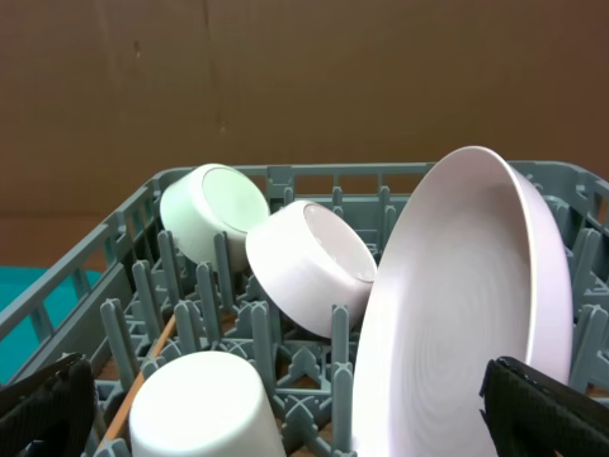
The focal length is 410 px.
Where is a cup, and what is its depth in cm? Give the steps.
Location: (198, 406)
Opposite edges: (133, 403), (268, 403)
Size in pixels = 268 - 133 = 135 px
Real size ~ 5.4 cm
Distance from the camera = focal length * real size / size in pixels = 410 * 5.4 / 135 = 16.4 cm
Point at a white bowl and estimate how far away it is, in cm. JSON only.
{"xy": [211, 210], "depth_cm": 38.3}
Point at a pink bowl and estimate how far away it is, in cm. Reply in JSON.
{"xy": [312, 268], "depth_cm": 28.8}
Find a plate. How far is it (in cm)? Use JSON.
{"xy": [464, 319], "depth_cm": 20.9}
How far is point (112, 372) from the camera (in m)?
0.347
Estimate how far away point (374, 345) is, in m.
0.278
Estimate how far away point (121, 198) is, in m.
0.645
